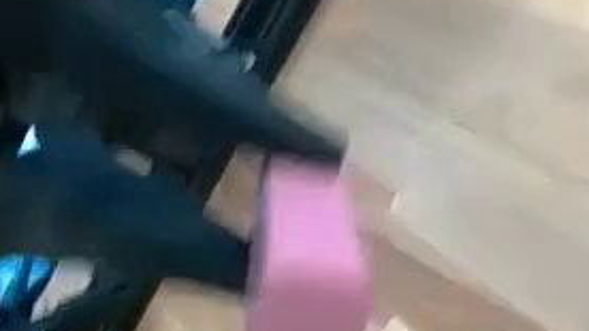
Where along the depth axis is the spot at column 240, row 80, counting from the camera?
=> The spot at column 240, row 80 sits about 138 mm away.
I'd like to know the distance between the spot at column 171, row 268 and the spot at column 500, row 1.
=> I'd say 331 mm.
Please report the distance between the lens and the spot at column 116, row 73.
=> The spot at column 116, row 73 sits about 129 mm away.
